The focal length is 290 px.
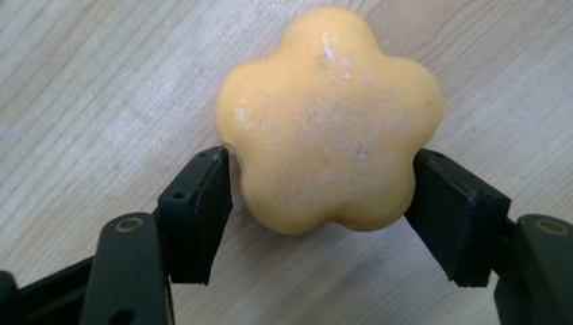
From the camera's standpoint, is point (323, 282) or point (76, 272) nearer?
point (76, 272)

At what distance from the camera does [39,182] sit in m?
0.11

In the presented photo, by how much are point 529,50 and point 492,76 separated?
15 mm

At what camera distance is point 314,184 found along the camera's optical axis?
0.252 ft

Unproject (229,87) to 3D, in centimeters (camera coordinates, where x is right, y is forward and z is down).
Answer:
(-1.5, 7.8, -2.0)

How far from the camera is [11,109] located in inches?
4.19

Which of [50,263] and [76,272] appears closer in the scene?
[76,272]

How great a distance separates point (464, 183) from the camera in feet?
0.23

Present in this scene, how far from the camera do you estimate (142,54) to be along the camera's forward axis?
0.10 meters

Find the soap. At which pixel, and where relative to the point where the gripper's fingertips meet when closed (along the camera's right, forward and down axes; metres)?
(331, 115), offset (0.002, -0.037, -0.014)

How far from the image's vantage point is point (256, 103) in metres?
0.07

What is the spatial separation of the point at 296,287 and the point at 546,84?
122mm

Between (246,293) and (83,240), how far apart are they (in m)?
0.07

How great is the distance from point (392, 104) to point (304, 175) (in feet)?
0.10

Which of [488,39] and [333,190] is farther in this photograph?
[488,39]

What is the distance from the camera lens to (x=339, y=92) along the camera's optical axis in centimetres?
7.4

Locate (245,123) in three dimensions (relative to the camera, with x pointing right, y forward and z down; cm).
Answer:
(-1.1, 7.6, -1.0)

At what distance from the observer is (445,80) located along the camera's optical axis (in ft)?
0.35
